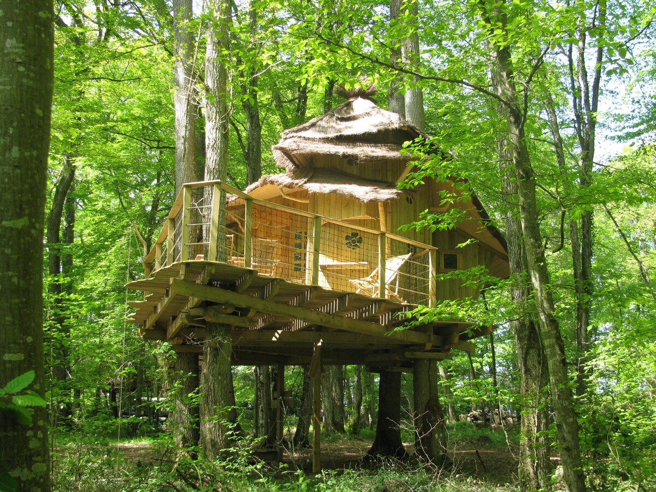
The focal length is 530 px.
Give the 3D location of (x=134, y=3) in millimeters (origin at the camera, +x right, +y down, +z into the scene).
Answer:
(-5718, -7189, 15680)

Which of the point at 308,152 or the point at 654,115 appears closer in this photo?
the point at 308,152

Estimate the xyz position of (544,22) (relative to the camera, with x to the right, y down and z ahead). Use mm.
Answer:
(2295, -2370, 5625)

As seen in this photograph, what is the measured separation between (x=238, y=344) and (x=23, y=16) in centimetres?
799

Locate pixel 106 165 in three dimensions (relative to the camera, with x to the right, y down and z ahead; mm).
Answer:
(-7876, -2845, 18828)

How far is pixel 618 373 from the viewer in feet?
25.0

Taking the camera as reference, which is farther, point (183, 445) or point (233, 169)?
point (233, 169)

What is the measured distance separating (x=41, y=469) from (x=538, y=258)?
18.4 feet

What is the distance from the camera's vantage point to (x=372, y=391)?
28.3m

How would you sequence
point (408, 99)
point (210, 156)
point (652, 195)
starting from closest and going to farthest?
point (652, 195)
point (210, 156)
point (408, 99)

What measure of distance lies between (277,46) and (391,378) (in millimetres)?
9832

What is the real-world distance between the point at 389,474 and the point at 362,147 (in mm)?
6410

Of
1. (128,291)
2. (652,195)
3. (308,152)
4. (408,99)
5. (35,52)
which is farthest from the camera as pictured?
(128,291)

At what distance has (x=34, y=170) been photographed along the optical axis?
10.2ft

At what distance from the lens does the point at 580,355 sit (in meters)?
14.1

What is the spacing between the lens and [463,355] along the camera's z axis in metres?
28.3

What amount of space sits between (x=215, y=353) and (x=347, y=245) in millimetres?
3871

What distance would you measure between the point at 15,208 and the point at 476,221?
37.4 ft

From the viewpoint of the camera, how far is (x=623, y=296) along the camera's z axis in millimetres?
6129

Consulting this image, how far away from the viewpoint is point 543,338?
6.11 m

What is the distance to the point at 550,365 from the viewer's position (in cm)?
597

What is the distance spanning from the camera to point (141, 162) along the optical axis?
62.4 ft

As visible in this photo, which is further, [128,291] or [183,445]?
[128,291]
